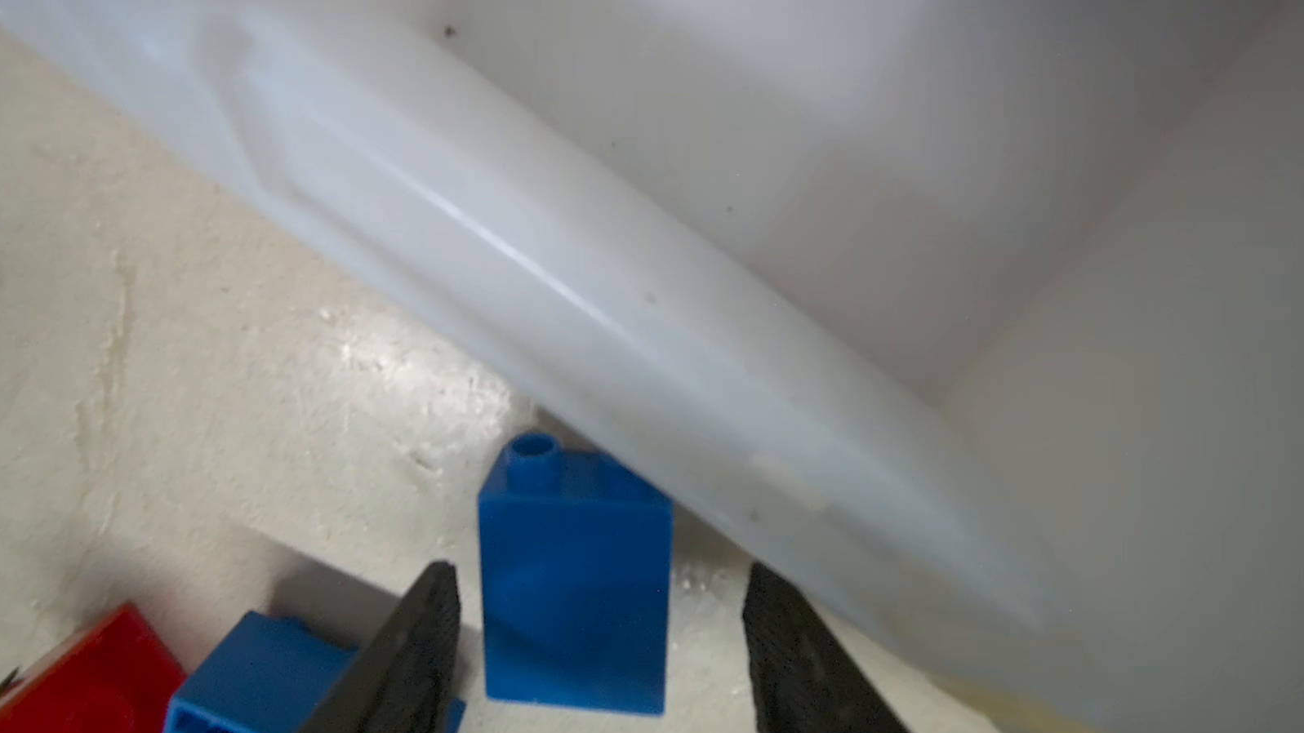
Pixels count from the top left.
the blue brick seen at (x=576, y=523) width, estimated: 31 mm
